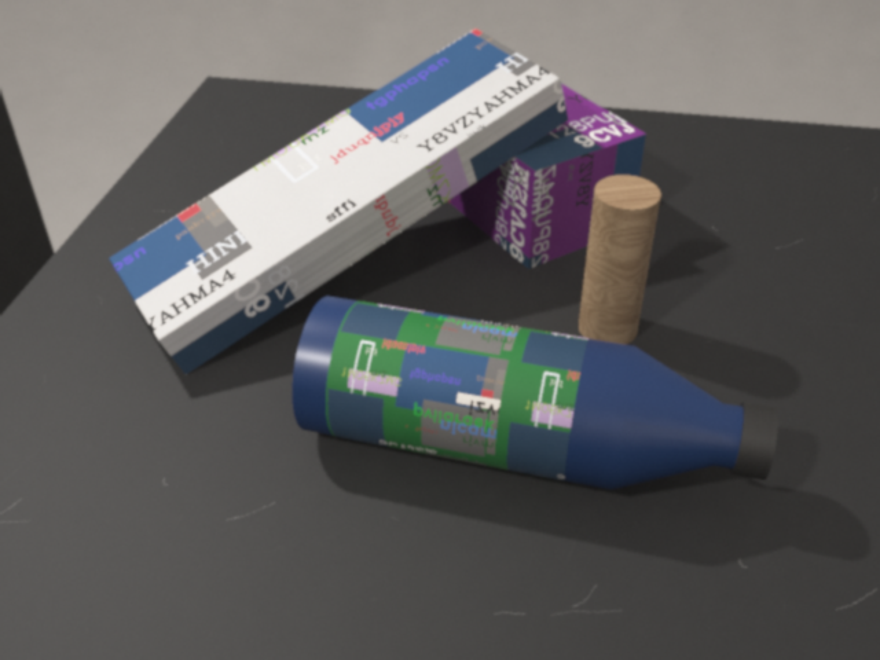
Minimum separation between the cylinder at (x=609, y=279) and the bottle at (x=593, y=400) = 50 millimeters
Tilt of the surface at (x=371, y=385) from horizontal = 56°
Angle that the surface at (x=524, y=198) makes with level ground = 90°
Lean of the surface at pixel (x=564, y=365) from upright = 77°
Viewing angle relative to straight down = 50°
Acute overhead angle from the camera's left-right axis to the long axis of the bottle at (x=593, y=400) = 15°
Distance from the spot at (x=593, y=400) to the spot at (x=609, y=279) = 100 millimeters
